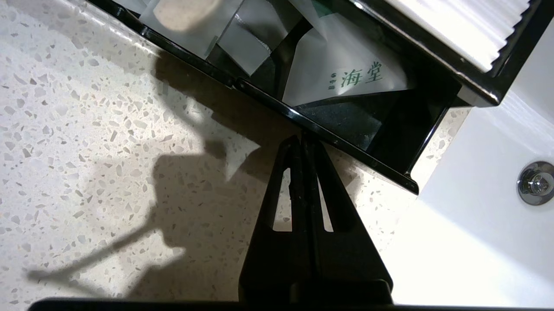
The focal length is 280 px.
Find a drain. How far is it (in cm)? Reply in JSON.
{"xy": [535, 180], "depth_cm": 34.6}
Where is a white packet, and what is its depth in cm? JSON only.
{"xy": [341, 74], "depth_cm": 11.8}
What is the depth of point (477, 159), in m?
0.330
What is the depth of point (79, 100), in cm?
15.0
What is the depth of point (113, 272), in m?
0.161
